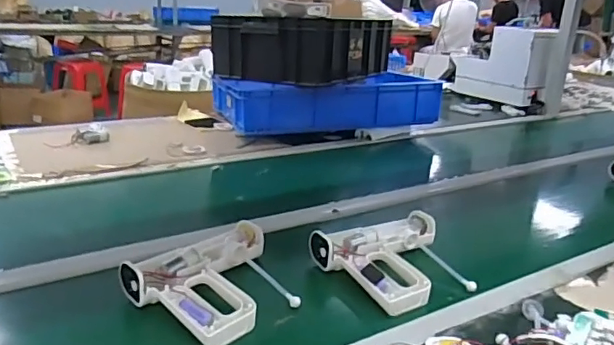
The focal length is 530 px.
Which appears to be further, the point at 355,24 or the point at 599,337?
the point at 355,24

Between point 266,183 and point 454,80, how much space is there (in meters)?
1.287

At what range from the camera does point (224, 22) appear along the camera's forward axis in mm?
1430

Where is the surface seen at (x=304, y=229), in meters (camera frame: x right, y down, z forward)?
(-0.005, 0.097, 0.908)

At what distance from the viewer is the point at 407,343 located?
615mm

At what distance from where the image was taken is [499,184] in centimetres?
194.1

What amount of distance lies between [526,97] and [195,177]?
130.4 centimetres

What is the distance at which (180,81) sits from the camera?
261.9 cm

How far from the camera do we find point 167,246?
0.752 m

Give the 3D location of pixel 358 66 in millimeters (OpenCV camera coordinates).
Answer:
(148, -304, 1536)

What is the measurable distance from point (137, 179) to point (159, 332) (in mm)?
498

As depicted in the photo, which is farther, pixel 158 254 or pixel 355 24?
pixel 355 24

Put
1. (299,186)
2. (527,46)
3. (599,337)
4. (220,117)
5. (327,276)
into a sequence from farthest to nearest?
1. (527,46)
2. (220,117)
3. (299,186)
4. (327,276)
5. (599,337)

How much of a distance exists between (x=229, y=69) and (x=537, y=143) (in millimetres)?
1160

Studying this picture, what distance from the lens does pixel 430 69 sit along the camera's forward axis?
86.77 inches

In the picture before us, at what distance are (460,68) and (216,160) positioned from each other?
1.265m

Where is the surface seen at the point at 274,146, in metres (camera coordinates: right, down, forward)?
(-0.084, -0.068, 1.376)

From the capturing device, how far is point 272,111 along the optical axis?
4.522 feet

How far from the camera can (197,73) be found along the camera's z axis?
2.649 m

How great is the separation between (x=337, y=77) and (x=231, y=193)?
1.690 ft

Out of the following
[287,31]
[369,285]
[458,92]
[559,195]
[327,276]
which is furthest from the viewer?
[559,195]

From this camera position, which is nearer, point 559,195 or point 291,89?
point 291,89

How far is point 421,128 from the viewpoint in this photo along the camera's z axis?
224.6 cm
